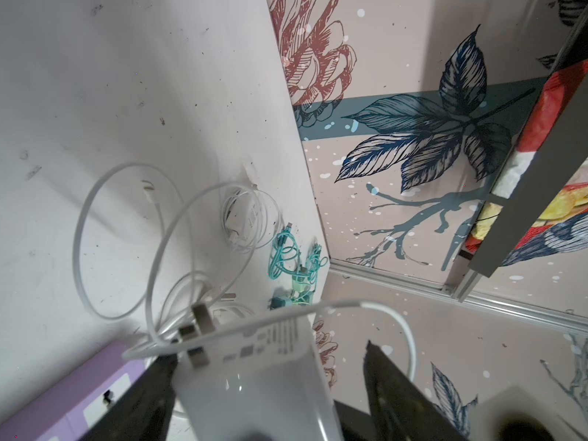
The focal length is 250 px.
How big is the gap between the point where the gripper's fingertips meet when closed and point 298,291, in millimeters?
538

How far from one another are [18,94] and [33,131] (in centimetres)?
2.0

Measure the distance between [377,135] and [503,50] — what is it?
0.210m

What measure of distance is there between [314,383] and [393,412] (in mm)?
24

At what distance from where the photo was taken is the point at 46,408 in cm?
15.9

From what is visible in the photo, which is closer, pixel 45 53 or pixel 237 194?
pixel 45 53

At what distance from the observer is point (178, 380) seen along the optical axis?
7.8 cm

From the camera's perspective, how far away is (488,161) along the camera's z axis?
1.682ft

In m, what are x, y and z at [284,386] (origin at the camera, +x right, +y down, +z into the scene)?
(-0.004, 0.049, 0.079)

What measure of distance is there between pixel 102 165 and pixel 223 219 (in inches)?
6.50

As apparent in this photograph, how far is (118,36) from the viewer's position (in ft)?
0.583

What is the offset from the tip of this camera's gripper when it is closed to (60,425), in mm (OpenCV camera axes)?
(-148, 81, 61)

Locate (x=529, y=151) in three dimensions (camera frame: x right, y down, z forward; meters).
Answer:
(0.260, -0.072, 0.301)

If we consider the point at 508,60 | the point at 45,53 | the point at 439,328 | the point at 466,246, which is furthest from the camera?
the point at 439,328

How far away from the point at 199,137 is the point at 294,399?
0.859 ft

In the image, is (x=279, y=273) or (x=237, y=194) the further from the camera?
(x=279, y=273)

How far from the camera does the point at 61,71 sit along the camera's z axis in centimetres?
14.9

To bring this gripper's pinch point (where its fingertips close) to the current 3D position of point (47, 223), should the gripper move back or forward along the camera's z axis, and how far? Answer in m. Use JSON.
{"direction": "forward", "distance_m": 0.060}

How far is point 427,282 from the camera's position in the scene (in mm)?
906

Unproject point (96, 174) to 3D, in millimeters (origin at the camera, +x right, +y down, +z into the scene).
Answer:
(-155, -34, 179)

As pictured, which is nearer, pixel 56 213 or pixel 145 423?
pixel 145 423

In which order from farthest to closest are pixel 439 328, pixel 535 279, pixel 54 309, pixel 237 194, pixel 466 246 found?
pixel 439 328 → pixel 535 279 → pixel 466 246 → pixel 237 194 → pixel 54 309

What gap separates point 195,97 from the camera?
25.7 cm

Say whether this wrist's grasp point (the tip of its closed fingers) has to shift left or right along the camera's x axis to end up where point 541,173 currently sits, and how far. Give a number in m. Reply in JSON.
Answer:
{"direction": "right", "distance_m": 0.292}

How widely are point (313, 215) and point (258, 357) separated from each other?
2.037 ft

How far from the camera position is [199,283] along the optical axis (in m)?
0.308

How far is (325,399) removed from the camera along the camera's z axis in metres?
0.085
